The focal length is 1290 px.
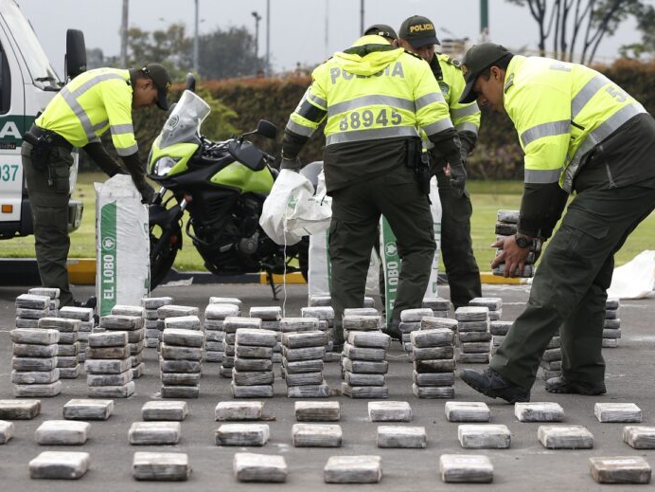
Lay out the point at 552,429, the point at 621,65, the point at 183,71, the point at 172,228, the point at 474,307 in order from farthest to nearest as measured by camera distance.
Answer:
the point at 183,71 > the point at 621,65 > the point at 172,228 > the point at 474,307 > the point at 552,429

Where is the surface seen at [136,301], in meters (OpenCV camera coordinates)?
(-1.42, 0.42, 9.60)

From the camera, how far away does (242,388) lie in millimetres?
6891

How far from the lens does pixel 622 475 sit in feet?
16.5

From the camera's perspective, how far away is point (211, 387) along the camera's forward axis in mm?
7317

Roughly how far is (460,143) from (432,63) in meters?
0.68

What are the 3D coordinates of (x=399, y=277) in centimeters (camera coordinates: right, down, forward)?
(48, 21, 855)

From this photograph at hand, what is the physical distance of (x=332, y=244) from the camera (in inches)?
328

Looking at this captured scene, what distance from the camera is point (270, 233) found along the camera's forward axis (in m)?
8.95

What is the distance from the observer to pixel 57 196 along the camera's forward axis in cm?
985

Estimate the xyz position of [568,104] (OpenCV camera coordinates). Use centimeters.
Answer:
(122, -72, 653)

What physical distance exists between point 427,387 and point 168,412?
153 cm

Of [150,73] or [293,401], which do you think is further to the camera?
[150,73]

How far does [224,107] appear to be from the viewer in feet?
119

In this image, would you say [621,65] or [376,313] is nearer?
[376,313]

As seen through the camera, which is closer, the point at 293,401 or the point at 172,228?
the point at 293,401

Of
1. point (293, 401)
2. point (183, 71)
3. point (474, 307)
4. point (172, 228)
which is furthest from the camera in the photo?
point (183, 71)

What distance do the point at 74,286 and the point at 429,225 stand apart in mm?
5437

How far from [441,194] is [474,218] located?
13804 mm

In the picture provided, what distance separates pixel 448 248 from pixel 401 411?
3266 millimetres

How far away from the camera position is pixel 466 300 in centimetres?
948

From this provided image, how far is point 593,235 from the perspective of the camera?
6.62m

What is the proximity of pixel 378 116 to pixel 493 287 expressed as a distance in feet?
18.0
